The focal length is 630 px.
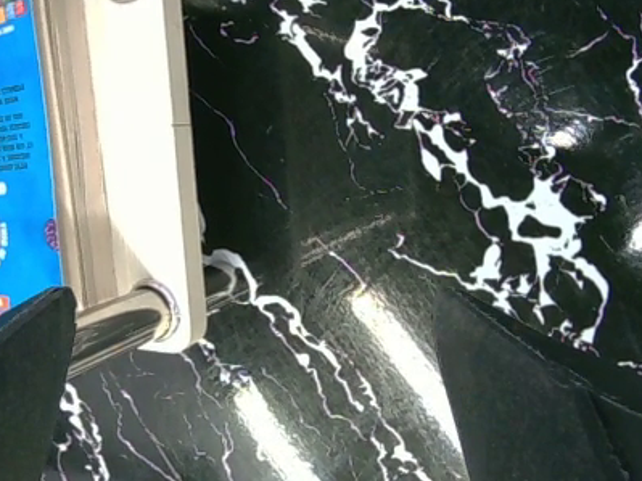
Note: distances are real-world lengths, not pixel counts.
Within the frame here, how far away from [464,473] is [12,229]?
0.828ft

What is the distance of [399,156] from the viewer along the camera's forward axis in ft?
1.008

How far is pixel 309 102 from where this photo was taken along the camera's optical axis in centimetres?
32.0

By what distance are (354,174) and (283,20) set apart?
0.087 metres

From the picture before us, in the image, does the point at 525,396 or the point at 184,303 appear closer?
the point at 525,396

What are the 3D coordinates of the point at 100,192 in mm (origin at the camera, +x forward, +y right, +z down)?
(291, -105, -23)

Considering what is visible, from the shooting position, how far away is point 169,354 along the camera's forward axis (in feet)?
1.256

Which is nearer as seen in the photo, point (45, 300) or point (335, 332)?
point (45, 300)

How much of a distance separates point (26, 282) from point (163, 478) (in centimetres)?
17.8

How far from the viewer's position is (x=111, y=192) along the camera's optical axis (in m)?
0.296

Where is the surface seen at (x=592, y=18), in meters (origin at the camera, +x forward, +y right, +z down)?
(0.266, 0.111, -0.091)

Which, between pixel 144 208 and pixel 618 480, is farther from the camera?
pixel 144 208

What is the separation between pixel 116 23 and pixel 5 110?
0.217 ft

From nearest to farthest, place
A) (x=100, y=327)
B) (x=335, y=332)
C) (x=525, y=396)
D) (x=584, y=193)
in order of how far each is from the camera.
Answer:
(x=525, y=396)
(x=100, y=327)
(x=584, y=193)
(x=335, y=332)

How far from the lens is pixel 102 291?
0.289m

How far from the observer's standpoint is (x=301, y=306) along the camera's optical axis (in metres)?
0.342

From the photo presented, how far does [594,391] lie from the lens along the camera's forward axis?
89 mm

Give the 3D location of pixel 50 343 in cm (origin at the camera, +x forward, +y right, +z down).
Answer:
(12.9, -5.7, 2.2)

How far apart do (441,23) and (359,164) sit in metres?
0.076

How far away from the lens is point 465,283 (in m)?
0.306

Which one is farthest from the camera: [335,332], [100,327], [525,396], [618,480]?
[335,332]

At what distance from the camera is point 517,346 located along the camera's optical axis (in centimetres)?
10.7

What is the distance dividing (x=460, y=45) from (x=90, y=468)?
36.0 centimetres
